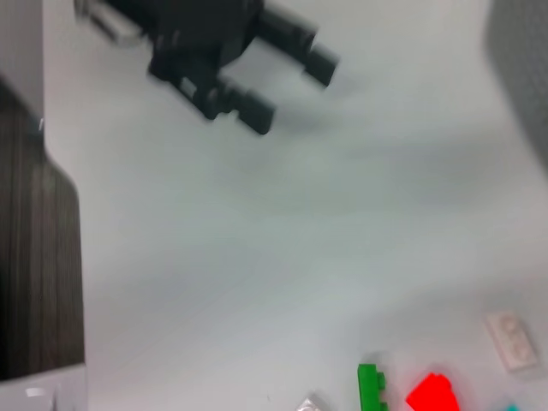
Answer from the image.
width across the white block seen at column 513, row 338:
2 cm
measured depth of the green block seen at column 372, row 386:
29 cm
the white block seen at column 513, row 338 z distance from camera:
30 cm
